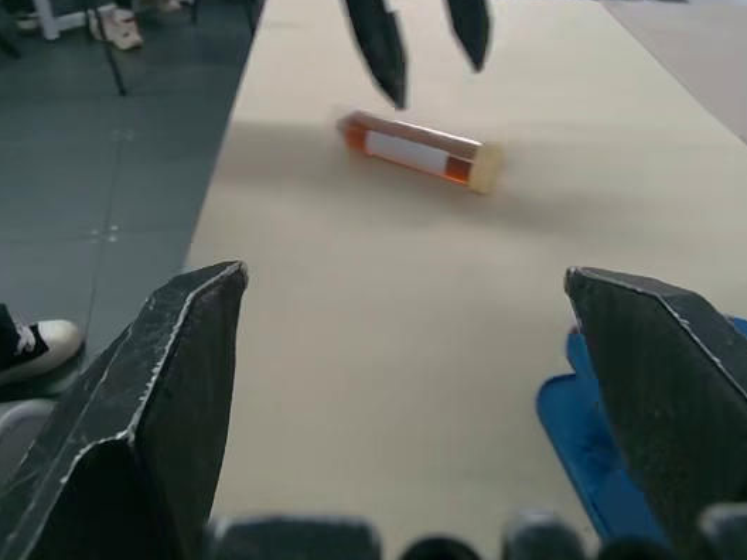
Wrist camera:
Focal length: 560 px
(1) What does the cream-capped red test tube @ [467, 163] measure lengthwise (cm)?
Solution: roughly 10.4 centimetres
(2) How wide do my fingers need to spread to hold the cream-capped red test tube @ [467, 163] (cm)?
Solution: roughly 2.7 centimetres
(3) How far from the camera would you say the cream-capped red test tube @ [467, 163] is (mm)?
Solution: roughly 330 millimetres
